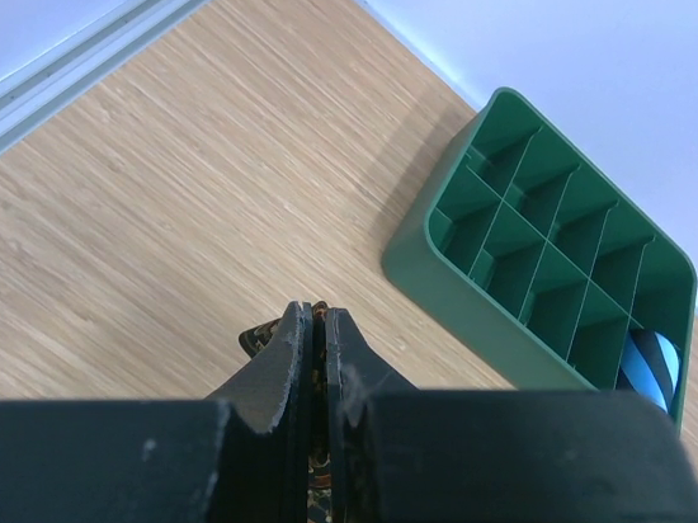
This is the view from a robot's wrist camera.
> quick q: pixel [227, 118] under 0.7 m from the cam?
yep
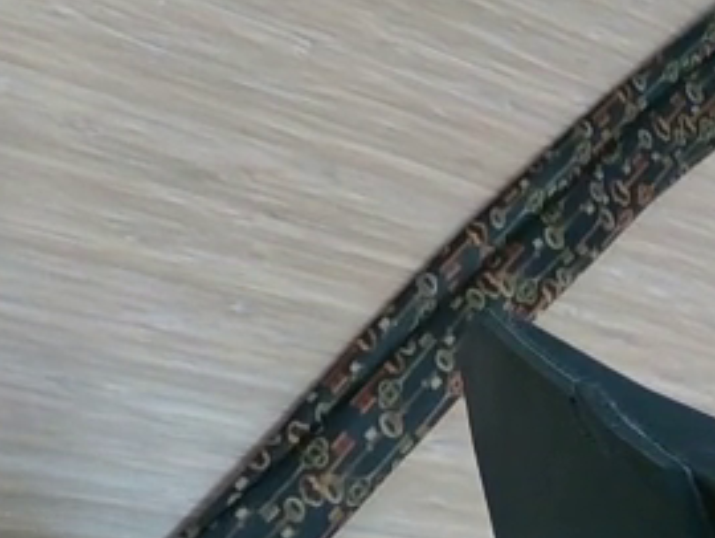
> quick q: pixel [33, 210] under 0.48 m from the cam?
yep
